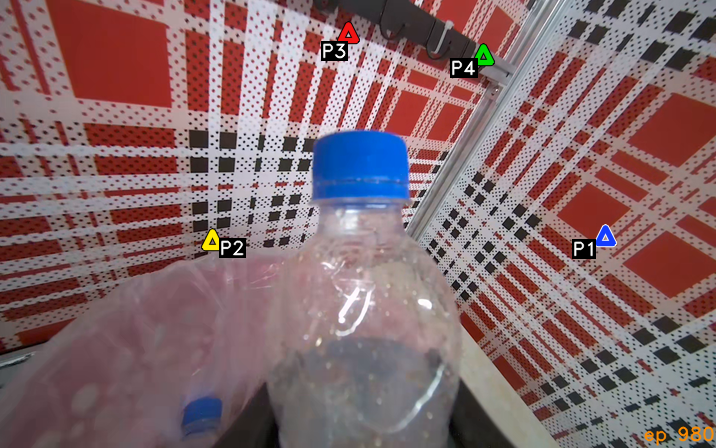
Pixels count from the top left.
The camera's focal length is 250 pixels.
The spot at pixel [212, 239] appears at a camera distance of 16 inches.
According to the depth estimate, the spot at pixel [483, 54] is 15 inches from the camera.
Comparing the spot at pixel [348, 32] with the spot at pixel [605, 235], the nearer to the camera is the spot at pixel [348, 32].
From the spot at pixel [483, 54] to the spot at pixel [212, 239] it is 20 inches.
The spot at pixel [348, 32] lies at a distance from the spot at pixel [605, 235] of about 19 inches.
